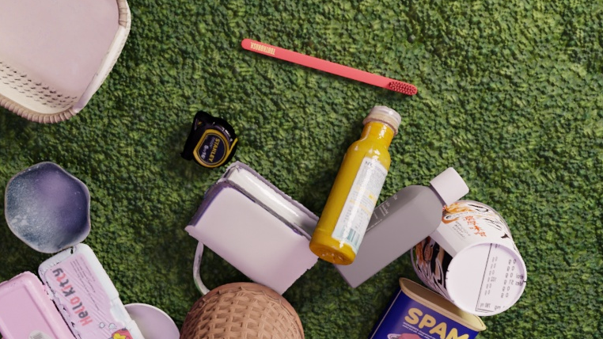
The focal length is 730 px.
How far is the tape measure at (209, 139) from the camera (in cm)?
86.8
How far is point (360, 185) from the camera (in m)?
0.80
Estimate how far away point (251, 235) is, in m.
0.86
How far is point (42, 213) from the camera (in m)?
0.86
